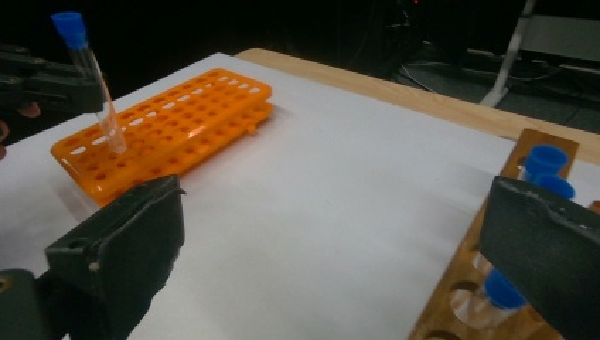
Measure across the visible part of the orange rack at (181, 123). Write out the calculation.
True size: about 23.9 cm
Edges: (74, 179), (269, 87)
Size in the image = sqrt((269 - 74)^2 + (179 - 87)^2) = 216 px
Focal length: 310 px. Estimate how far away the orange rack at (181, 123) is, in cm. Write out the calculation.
Depth = focal length * true size / size in the image = 310 * 23.9 / 216 = 34.3 cm
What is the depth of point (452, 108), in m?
0.455
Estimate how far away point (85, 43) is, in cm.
20.7
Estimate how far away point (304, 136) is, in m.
0.399
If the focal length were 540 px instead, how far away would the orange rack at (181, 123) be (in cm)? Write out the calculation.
Depth = focal length * true size / size in the image = 540 * 23.9 / 216 = 59.8 cm
